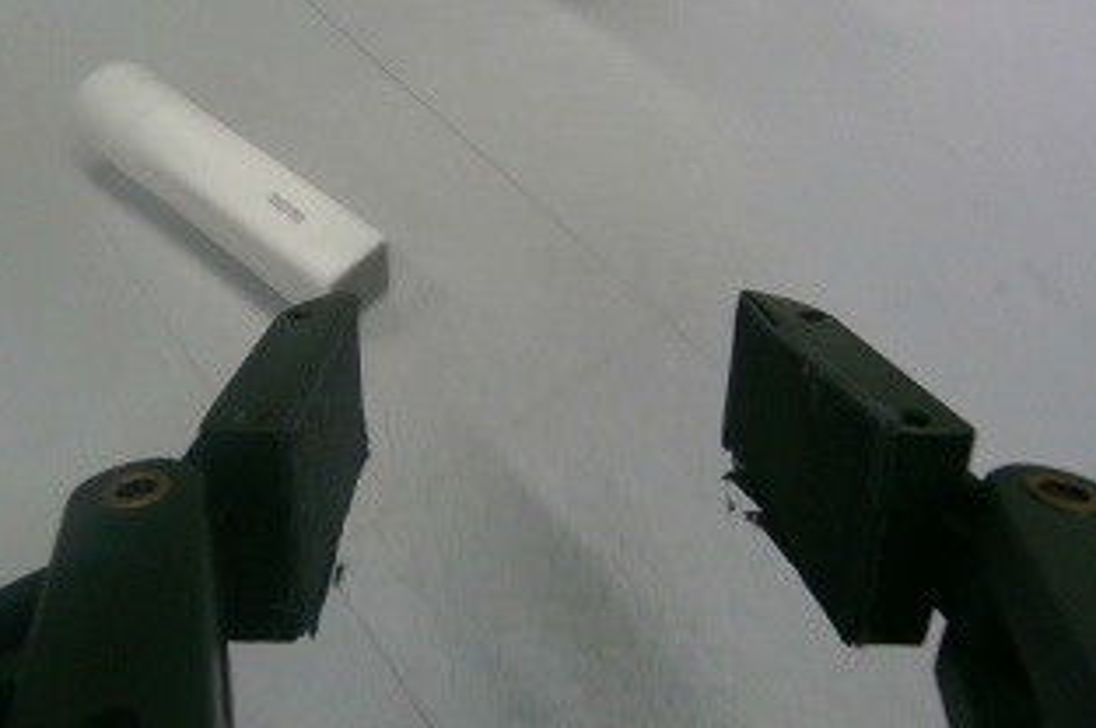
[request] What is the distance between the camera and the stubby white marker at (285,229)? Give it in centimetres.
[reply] 16.2 centimetres
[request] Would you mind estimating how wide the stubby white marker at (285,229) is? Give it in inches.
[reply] 0.9 inches
